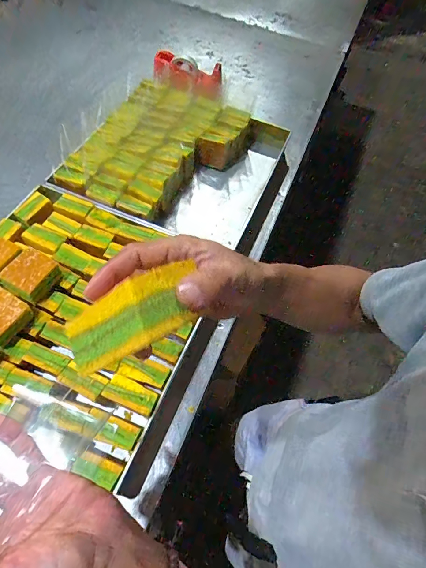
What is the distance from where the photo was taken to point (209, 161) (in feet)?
2.84

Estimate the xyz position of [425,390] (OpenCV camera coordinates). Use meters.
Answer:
(0.167, 0.084, 0.270)

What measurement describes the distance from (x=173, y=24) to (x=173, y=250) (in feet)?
4.47

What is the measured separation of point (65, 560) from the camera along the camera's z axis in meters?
0.22

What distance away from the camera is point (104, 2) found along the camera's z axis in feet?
4.48

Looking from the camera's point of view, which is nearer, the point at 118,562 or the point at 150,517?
the point at 118,562

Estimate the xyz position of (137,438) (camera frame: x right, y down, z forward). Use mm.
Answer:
(-111, 226, 502)

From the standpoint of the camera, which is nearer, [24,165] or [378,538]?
[378,538]

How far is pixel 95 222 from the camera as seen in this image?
27.23 inches

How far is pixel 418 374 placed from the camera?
11.53 inches

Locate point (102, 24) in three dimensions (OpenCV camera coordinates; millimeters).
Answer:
(-461, -1087, 1436)

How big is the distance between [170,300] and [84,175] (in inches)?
25.20

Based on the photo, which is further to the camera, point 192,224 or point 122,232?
point 192,224

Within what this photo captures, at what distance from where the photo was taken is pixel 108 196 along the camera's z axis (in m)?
0.73

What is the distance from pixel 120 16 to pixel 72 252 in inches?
48.44

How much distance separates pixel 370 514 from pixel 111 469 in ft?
1.15

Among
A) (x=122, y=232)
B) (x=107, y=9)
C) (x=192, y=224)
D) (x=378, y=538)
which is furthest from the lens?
(x=107, y=9)

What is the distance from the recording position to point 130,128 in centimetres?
84.9

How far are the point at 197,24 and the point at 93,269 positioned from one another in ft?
3.53

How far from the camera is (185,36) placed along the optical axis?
120.6 cm

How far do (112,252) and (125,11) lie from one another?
120.7cm

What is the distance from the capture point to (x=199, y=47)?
1.20 m

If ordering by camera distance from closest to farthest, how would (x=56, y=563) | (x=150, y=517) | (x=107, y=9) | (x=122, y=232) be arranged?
(x=56, y=563) → (x=150, y=517) → (x=122, y=232) → (x=107, y=9)
